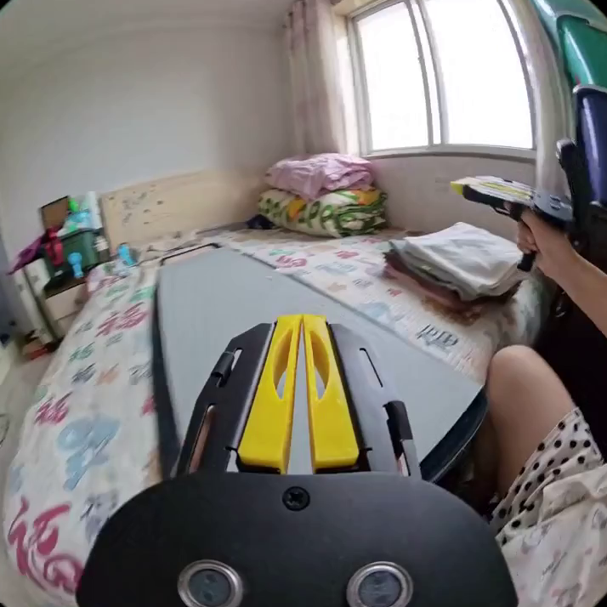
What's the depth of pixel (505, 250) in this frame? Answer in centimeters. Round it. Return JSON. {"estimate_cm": 82}
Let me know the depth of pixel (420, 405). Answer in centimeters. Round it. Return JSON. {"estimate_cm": 47}
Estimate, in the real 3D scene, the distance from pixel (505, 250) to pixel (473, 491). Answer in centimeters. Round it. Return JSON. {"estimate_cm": 101}
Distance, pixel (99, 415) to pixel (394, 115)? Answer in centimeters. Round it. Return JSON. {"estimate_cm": 355}
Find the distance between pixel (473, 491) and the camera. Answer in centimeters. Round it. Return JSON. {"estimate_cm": 60}
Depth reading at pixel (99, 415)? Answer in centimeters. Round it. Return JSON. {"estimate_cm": 51}
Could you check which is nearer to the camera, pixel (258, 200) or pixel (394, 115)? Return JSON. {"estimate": "pixel (394, 115)"}
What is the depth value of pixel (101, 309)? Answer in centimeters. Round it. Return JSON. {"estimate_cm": 123}
